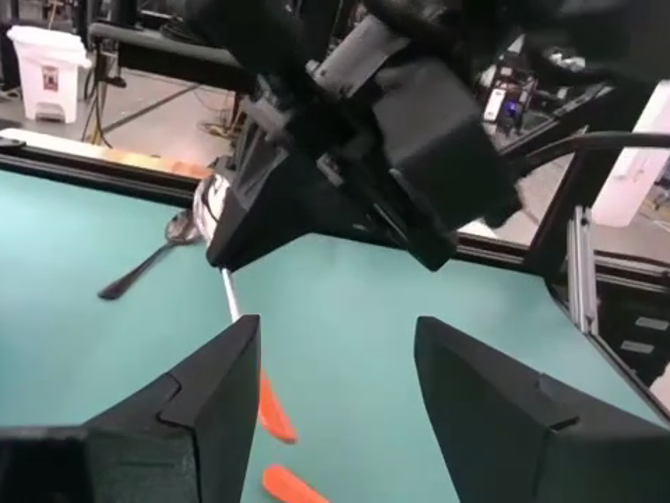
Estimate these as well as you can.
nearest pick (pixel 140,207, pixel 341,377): pixel 341,377
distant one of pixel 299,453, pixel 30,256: pixel 30,256
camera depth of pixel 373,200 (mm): 216
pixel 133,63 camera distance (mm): 844
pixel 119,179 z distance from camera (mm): 537
